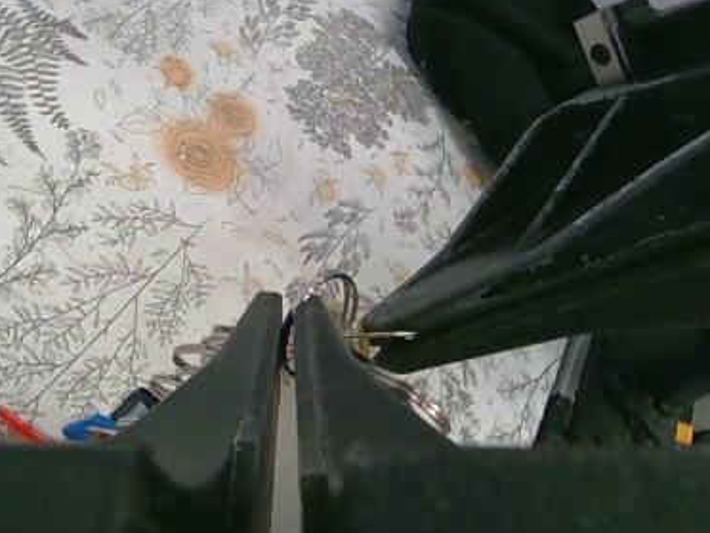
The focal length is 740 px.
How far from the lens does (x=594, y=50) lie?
0.608 feet

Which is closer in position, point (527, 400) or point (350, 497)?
point (350, 497)

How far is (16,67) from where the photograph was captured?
0.334 metres

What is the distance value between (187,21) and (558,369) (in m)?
0.303

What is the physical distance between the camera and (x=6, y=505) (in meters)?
0.033

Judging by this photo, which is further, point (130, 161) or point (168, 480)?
point (130, 161)

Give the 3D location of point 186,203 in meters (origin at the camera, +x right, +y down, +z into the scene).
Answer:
(-0.082, -0.031, 0.355)

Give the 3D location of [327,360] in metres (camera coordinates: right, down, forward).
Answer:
(-0.004, 0.013, 0.108)

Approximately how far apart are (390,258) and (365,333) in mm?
264

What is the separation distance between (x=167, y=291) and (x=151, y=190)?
0.054m

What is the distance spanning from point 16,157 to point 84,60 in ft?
0.252

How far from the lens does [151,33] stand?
15.73 inches

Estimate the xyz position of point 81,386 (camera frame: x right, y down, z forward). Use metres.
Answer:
(-0.105, 0.046, 0.280)

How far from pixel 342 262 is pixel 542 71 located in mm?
231

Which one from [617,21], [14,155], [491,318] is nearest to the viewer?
[491,318]

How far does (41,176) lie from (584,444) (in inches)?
12.44

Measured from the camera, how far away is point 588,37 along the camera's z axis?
0.604 ft

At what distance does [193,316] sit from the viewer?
32.6 cm

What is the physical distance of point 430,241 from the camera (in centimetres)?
45.1

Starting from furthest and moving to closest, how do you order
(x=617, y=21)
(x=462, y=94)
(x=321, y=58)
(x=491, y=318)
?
(x=462, y=94) → (x=321, y=58) → (x=617, y=21) → (x=491, y=318)

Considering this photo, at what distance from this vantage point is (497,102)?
1.676 feet

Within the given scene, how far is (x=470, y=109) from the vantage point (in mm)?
525

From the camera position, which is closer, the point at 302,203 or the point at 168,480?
the point at 168,480
